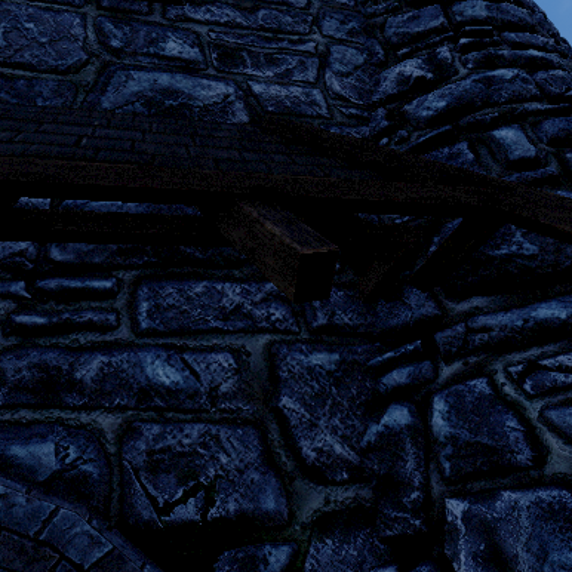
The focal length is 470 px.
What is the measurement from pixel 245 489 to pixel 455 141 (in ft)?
9.09

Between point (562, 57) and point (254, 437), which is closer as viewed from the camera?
point (254, 437)

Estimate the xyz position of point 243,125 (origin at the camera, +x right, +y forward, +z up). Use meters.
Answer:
(-0.31, 3.42, 1.16)

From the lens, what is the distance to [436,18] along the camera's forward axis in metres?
4.39

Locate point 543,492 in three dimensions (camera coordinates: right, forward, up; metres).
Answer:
(1.05, 1.98, -0.85)

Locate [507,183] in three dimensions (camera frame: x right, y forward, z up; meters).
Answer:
(1.01, 2.22, 0.47)

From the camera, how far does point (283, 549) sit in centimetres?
224

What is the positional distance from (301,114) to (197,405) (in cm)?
245

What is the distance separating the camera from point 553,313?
245 centimetres

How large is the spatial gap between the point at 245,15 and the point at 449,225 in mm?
2763

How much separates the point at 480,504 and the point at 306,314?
1327 millimetres

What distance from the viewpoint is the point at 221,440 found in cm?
242

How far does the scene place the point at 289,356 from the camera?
2738mm

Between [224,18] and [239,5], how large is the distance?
0.27 m

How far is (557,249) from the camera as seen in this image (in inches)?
107

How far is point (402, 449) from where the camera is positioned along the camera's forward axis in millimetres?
2470

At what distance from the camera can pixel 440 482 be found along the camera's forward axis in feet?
7.64

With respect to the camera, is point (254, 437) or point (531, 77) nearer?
point (254, 437)

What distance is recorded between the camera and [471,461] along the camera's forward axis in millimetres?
2275

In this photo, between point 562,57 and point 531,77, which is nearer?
point 531,77

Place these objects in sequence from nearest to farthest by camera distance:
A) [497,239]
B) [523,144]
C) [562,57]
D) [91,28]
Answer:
[497,239] → [523,144] → [91,28] → [562,57]

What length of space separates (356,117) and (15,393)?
3153 mm

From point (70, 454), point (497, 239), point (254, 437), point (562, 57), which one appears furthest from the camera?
point (562, 57)
